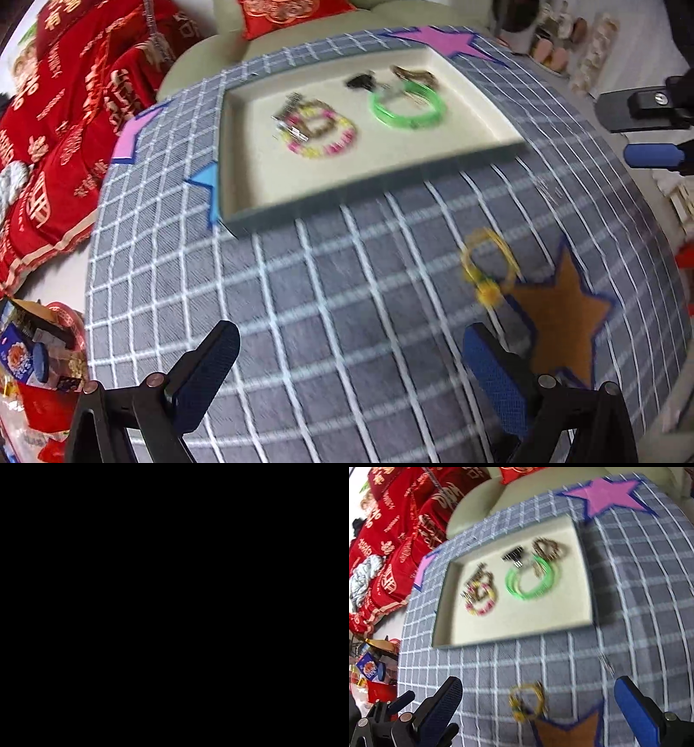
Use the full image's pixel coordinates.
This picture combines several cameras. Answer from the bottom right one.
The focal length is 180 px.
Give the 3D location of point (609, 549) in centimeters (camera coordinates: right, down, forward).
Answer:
(13.6, -9.4, 25.3)

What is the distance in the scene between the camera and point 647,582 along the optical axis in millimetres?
205

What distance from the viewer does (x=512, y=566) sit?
0.33 meters

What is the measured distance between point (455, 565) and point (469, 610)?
14.6 centimetres

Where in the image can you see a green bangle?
[532, 582]

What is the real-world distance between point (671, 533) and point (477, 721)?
45.6 centimetres

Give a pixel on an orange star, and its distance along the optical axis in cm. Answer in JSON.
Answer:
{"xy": [571, 746], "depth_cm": 16.8}

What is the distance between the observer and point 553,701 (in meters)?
0.21

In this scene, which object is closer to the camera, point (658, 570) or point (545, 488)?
point (658, 570)

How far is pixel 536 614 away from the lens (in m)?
0.27

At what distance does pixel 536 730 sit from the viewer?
199 mm

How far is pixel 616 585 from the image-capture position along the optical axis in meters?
0.23

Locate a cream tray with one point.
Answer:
[513,632]

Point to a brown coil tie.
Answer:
(548,546)

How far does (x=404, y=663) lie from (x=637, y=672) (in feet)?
1.73

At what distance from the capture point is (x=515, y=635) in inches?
9.19

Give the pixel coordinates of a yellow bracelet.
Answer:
(528, 701)

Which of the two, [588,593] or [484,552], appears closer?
[588,593]

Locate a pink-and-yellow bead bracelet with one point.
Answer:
[480, 600]

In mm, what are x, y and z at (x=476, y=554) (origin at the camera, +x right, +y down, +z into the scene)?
(-102, -117, 385)

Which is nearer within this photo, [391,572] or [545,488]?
[545,488]

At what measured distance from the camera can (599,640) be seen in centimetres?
21.0

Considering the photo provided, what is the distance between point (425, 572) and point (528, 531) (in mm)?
387
